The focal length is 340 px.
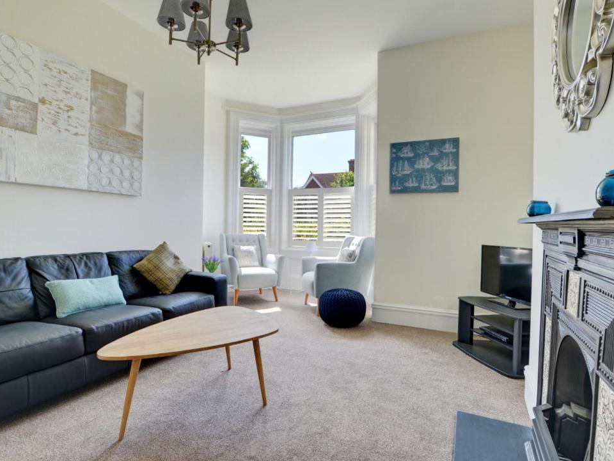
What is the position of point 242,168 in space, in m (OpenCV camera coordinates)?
(-1.07, -1.04, 5.70)

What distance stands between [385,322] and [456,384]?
4.95 feet

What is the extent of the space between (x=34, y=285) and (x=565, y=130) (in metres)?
3.31

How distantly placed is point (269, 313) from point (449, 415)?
2617 mm

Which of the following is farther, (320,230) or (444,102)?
(320,230)

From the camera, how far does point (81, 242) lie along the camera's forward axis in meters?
2.97

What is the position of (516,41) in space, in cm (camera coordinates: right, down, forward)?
(208, -186, 332)

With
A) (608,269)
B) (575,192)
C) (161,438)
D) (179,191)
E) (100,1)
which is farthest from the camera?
(179,191)

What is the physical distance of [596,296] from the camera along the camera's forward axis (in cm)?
100

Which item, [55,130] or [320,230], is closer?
[55,130]

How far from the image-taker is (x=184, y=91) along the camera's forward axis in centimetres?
397

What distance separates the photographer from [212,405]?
2.03 metres

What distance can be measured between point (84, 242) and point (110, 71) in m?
1.58

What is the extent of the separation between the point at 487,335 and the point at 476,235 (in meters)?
1.08

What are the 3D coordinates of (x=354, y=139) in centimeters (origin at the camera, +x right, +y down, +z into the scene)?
(74, -142, 533)

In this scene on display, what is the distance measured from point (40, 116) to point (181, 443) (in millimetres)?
2543

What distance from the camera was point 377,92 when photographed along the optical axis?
3.90 metres

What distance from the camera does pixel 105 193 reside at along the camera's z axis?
3.14 m

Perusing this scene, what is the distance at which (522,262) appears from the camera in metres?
2.78

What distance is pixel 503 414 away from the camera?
1.95 metres

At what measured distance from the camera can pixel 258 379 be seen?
237 cm

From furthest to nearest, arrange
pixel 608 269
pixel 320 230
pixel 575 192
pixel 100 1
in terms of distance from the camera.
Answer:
pixel 320 230 → pixel 100 1 → pixel 575 192 → pixel 608 269
